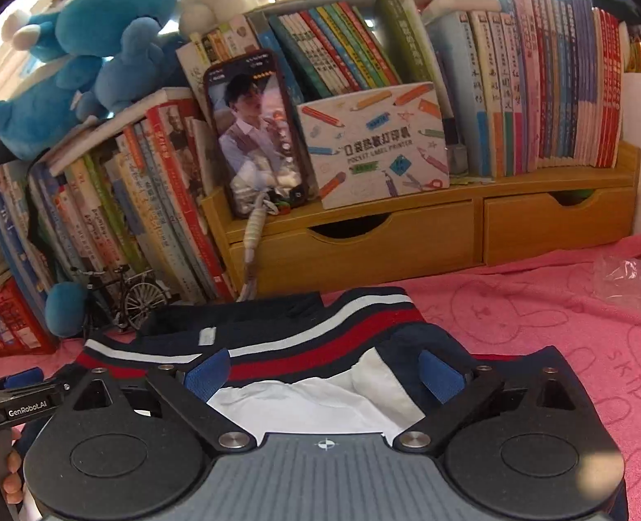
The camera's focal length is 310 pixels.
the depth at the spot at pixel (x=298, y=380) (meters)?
0.175
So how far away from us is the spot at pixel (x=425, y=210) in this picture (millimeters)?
250
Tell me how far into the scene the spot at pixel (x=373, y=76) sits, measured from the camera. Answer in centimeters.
25.9
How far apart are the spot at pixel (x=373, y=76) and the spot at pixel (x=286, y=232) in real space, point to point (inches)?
6.9
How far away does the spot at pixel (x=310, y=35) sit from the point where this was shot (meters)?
0.243
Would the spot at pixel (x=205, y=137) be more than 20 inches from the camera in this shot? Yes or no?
no
